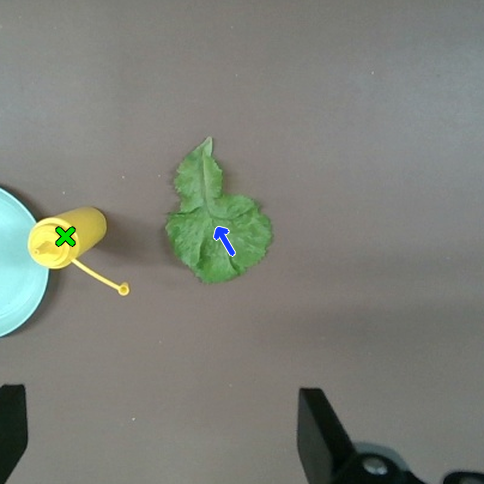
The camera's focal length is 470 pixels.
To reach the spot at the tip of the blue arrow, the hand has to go right.
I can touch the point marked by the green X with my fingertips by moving 10.5cm to the left, 2.4cm up and 25.6cm forward.
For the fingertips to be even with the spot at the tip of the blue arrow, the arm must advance 39.5cm.
